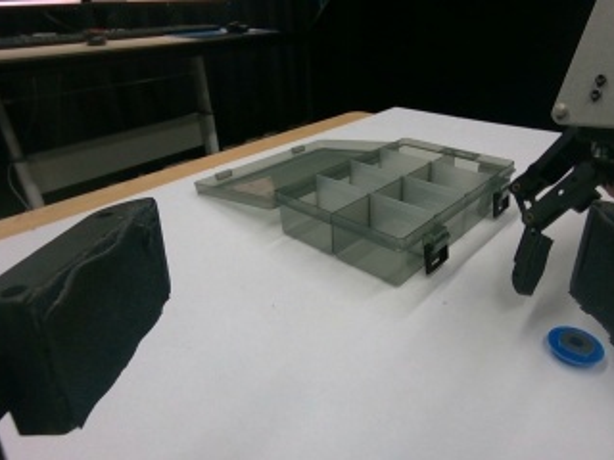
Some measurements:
The disc @ (576, 345) is roughly 30 mm across.
